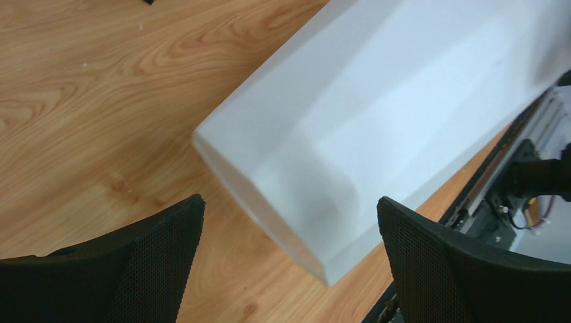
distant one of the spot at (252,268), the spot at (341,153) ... The spot at (252,268).
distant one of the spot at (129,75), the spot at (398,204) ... The spot at (129,75).
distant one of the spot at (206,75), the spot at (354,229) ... The spot at (206,75).
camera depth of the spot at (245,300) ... 293 millimeters.
